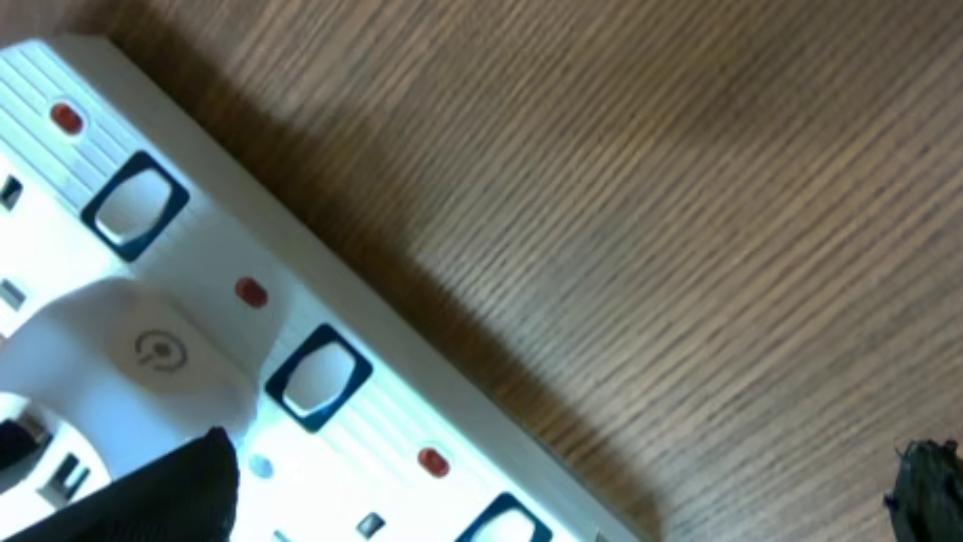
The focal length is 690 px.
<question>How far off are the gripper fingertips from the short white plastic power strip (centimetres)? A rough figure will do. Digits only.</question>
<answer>13</answer>
